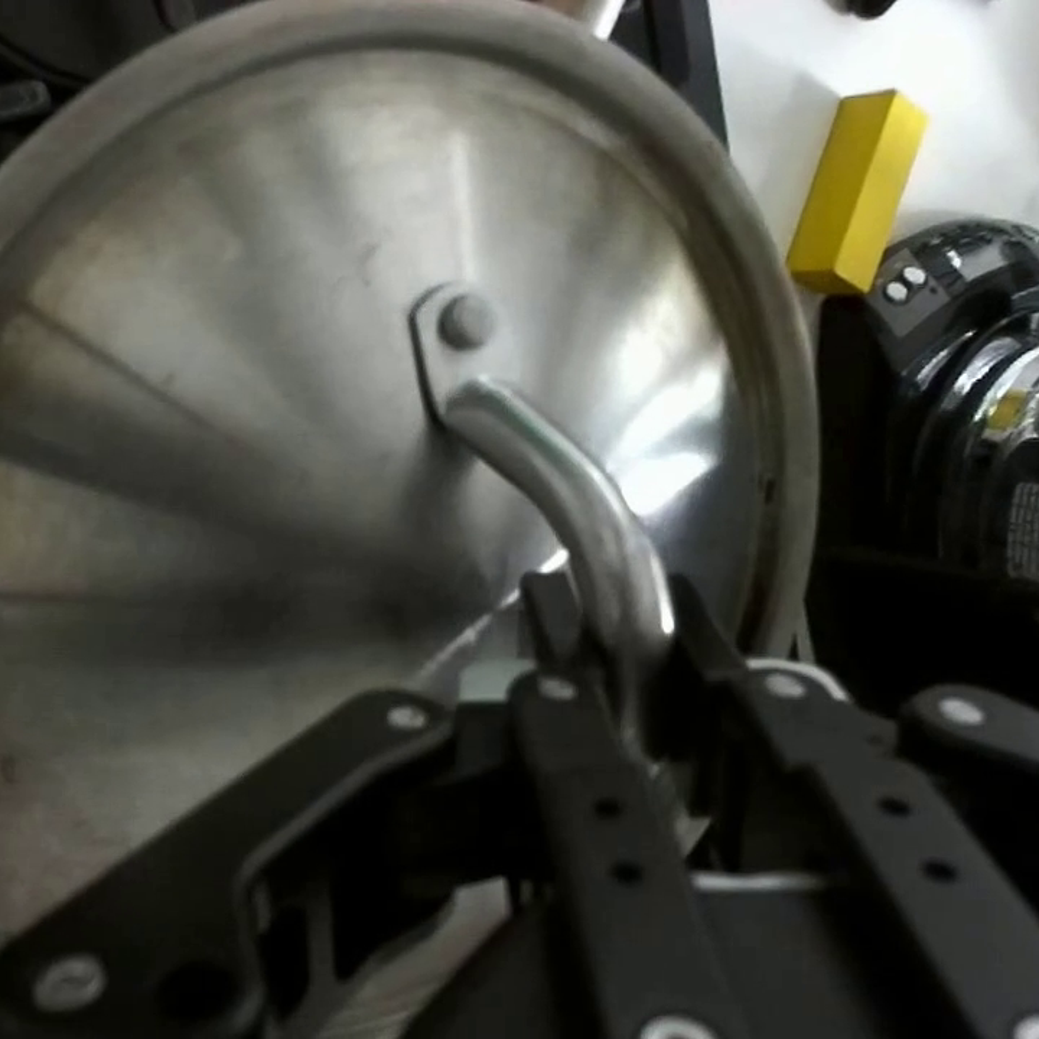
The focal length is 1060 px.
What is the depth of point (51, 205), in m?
0.149
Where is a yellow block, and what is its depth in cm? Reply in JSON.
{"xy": [875, 139], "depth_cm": 45.1}
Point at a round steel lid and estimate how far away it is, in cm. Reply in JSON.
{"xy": [169, 536], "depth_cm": 16.4}
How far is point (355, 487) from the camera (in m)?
0.169
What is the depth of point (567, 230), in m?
0.182
